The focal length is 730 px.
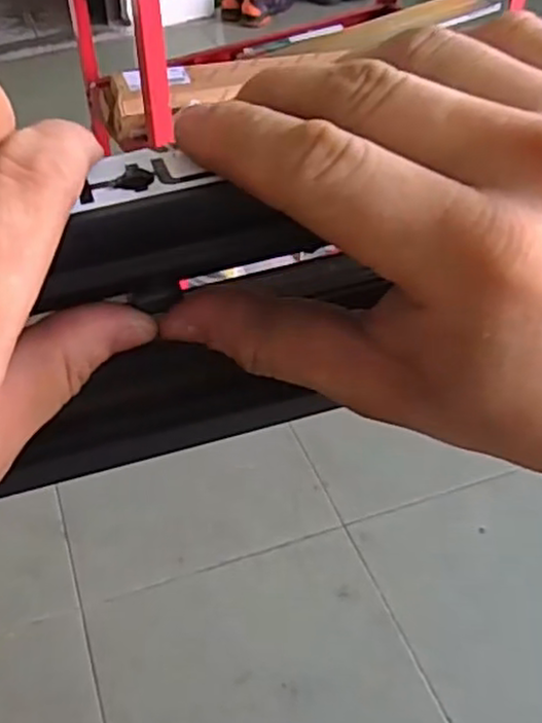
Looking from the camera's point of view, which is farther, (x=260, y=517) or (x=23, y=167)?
(x=260, y=517)

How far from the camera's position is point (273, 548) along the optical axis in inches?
43.91

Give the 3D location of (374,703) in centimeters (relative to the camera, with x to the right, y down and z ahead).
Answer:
(12.5, 42.5, 94.5)

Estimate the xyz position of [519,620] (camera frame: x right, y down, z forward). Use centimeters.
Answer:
(32.1, 33.8, 101.5)

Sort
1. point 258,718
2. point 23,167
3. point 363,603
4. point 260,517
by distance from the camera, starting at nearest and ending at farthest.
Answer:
point 23,167 < point 258,718 < point 363,603 < point 260,517

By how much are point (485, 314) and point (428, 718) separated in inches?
35.75

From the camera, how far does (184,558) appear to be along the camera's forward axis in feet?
3.57

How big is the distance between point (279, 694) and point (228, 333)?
0.89m

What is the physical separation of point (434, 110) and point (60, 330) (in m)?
0.10

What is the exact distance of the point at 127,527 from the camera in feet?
3.67

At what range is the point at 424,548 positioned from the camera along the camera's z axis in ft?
3.63

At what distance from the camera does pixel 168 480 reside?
1146 mm

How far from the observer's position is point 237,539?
111.9 centimetres

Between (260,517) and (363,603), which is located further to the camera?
(260,517)

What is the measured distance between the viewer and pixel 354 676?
0.97 metres

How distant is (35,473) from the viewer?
19.2 cm

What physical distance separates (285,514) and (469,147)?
1029 millimetres

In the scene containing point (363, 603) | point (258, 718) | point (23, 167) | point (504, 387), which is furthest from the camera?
point (363, 603)

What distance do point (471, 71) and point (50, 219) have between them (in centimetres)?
10.2

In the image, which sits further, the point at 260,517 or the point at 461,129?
the point at 260,517

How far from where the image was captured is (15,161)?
146 mm

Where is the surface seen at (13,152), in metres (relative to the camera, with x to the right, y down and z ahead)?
(-0.054, -0.044, 0.147)

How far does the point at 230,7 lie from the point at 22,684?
8.052 ft
